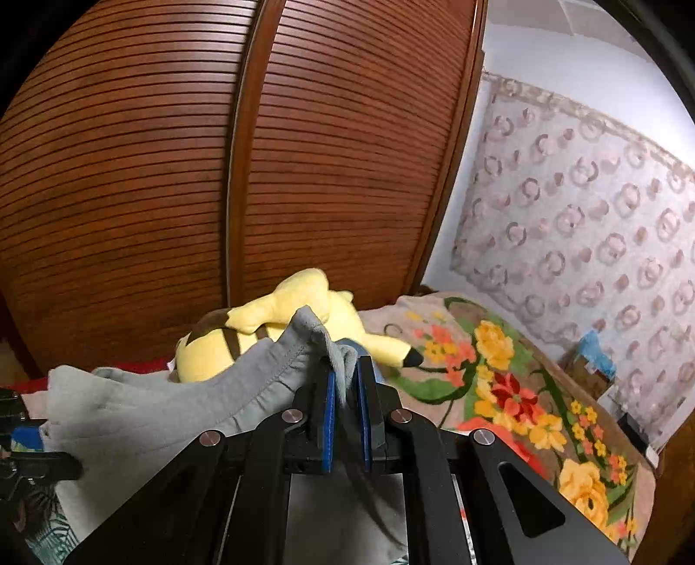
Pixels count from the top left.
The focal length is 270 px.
Distance from the bed at x=499, y=360 to the point at x=252, y=141? Around 88.2 cm.
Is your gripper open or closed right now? My gripper is mostly closed, pinching a piece of grey cloth.
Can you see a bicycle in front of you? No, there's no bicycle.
At what distance from the camera does the point at x=481, y=469 appear? Somewhere near 5.7 cm.
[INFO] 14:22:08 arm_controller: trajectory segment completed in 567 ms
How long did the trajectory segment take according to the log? The trajectory segment took 567 ms.
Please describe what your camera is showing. A gripper is holding up a grey piece of fabric, with a yellow plush toy and a floral blanket behind it, near brown slatted panels and a pale patterned curtain.
Tell me the distance from the viewpoint to the point at x=524, y=250. The camera is 142.8 cm from the point at x=524, y=250.
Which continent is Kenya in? Kenya is in Africa.
